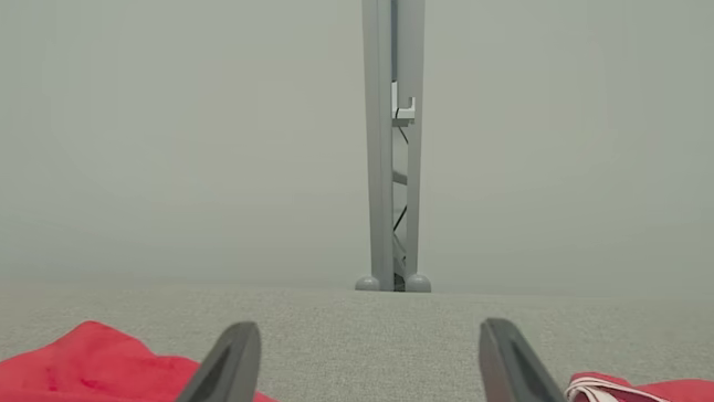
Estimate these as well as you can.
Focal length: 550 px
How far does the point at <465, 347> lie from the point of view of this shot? Maybe 414 millimetres.
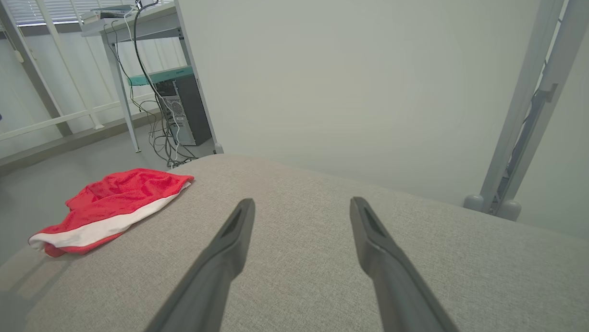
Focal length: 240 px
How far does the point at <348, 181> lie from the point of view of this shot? Maybe 442 millimetres.
